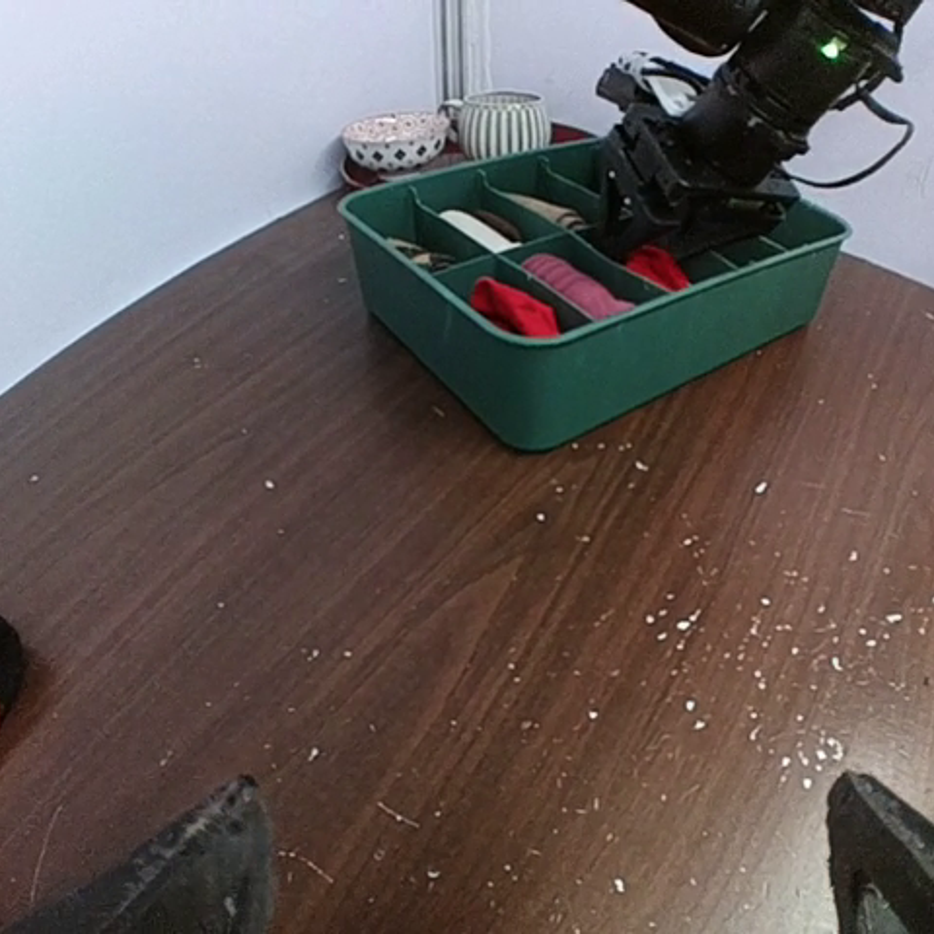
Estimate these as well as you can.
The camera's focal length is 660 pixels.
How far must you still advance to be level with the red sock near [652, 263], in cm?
35.9
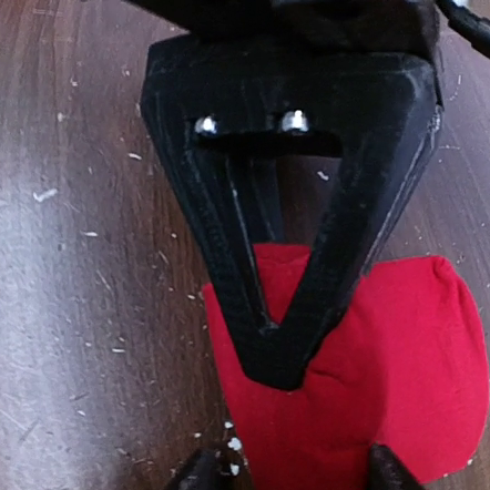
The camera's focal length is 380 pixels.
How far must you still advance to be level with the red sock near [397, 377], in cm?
3.3
